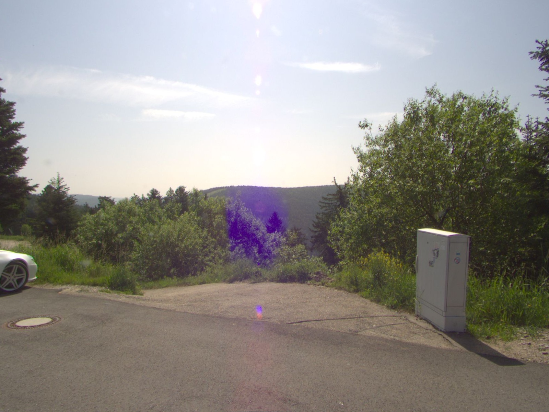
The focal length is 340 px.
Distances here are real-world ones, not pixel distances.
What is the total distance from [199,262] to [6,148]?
454 inches

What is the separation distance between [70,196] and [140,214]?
8.38 meters

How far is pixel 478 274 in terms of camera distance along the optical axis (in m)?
5.49

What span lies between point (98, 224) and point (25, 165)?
8482 mm

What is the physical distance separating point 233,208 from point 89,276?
10.6 metres

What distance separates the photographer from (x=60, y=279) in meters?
7.94

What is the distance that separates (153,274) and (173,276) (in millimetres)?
833

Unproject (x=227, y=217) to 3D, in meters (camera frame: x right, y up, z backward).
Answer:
(-2.64, -0.62, -18.74)

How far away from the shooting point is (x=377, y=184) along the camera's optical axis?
35.8ft

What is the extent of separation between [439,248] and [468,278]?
0.51 m

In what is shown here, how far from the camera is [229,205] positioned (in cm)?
1879

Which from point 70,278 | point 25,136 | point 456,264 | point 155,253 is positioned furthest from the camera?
point 25,136

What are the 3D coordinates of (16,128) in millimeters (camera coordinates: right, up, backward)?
(-13846, 3998, -17378)

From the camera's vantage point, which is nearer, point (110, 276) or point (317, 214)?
point (110, 276)

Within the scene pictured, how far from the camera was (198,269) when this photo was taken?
14.9 m

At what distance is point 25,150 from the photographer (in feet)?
60.7

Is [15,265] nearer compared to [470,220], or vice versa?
[15,265]

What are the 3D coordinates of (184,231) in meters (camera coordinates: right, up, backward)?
(-4.65, -1.27, -17.20)

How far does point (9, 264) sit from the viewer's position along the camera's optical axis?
6.61m

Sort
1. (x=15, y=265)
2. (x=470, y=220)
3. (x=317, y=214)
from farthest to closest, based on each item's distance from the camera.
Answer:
1. (x=317, y=214)
2. (x=470, y=220)
3. (x=15, y=265)

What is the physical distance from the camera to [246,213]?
19.1 meters

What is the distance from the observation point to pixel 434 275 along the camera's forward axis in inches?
197

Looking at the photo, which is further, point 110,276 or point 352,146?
point 352,146
